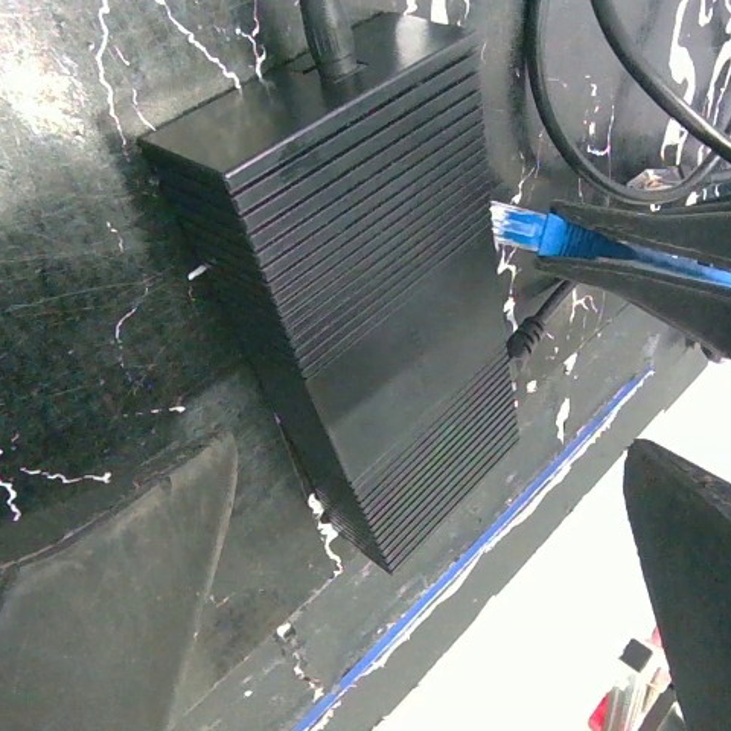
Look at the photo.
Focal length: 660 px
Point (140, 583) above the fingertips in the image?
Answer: no
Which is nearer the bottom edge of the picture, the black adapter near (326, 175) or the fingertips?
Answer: the fingertips
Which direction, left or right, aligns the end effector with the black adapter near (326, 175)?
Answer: left
